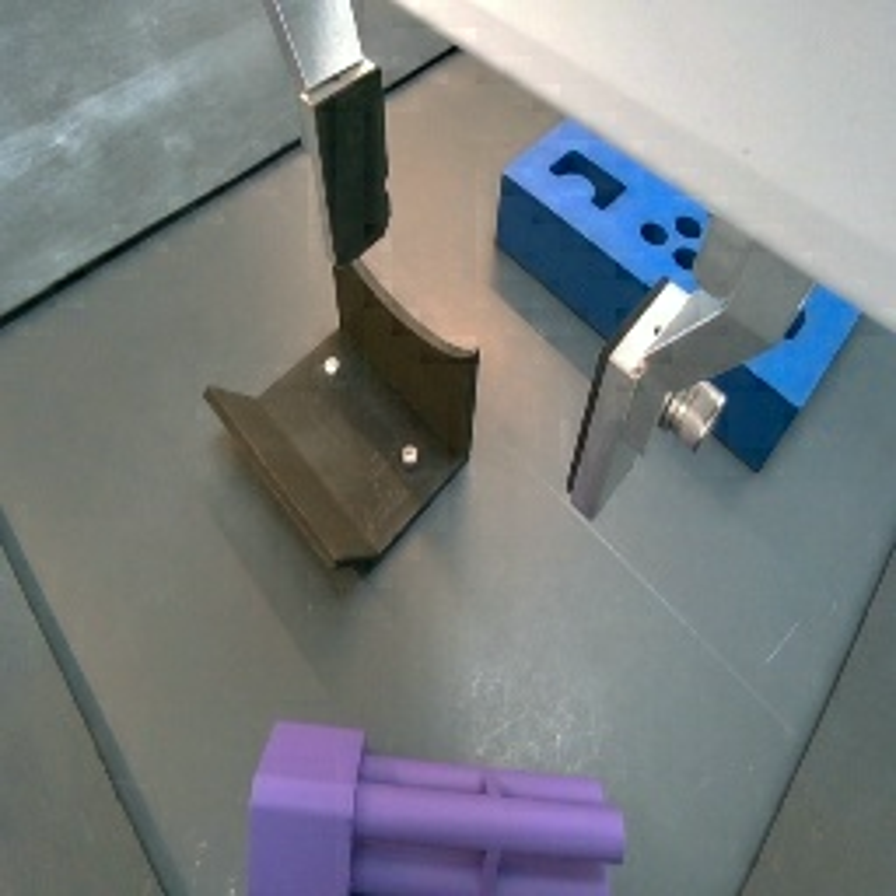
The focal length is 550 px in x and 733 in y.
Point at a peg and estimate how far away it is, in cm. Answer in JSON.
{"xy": [421, 824], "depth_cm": 21.8}
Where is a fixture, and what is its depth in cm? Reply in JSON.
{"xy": [355, 432], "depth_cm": 34.3}
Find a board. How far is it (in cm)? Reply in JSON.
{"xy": [593, 229], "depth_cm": 37.0}
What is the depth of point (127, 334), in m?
0.385
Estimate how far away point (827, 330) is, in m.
0.332
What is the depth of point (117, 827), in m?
0.236
